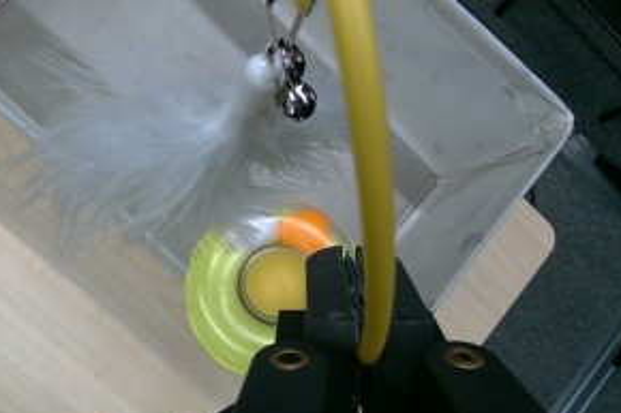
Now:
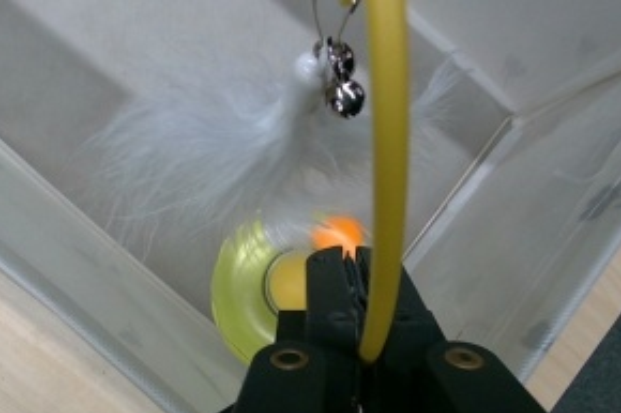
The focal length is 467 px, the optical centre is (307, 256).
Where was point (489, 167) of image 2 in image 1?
[421, 211]
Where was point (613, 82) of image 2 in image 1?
[490, 169]
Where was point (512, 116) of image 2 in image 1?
[438, 178]
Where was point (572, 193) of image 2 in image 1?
[458, 235]
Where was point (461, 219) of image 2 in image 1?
[400, 245]
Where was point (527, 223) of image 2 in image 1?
[435, 250]
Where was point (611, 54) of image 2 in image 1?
[490, 152]
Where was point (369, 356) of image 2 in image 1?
on the gripper
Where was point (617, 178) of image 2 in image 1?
[476, 229]
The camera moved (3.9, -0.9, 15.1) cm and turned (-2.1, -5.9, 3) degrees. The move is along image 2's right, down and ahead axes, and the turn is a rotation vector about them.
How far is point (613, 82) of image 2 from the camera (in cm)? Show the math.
Same point in image 1: (490, 169)
Lens distortion: small
With the camera's turn undone = (490, 169) rotated by (2.1, 5.9, -3) degrees = (544, 135)
Parallax in x = 544 - 613 = -69 px
Pixels from centre = 544 - 307 = 237 px
Depth = (focal length * move right - pixels from centre * move ahead) / parallax = (467 * 3.9 - 237 * 15.1) / (-69) = (1821.3 - 3578.7) / (-69) = -1757.4 / (-69) = 25.5 cm
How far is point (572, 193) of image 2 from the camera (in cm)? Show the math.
Same point in image 1: (458, 235)
Lens distortion: small
With the camera's turn undone = (458, 235) rotated by (2.1, 5.9, -3) degrees = (512, 207)
Parallax in x = 512 - 572 = -60 px
Pixels from centre = 512 - 307 = 205 px
Depth = (focal length * move right - pixels from centre * move ahead) / parallax = (467 * 3.9 - 205 * 15.1) / (-60) = (1821.3 - 3095.5) / (-60) = -1274.2 / (-60) = 21.2 cm
